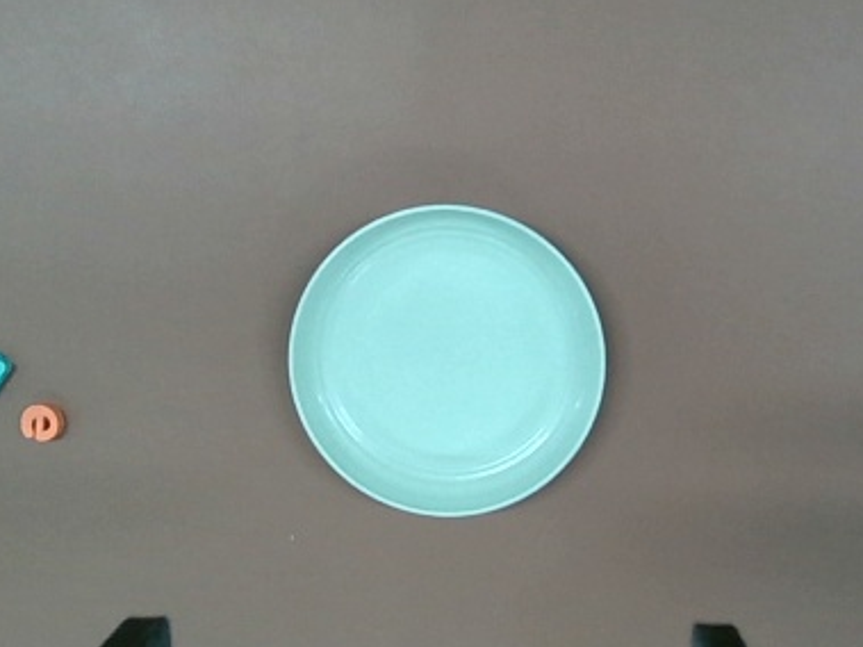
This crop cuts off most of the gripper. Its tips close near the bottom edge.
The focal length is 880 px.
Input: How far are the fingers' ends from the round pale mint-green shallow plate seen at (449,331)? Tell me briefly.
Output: Around 411 millimetres, I'd say.
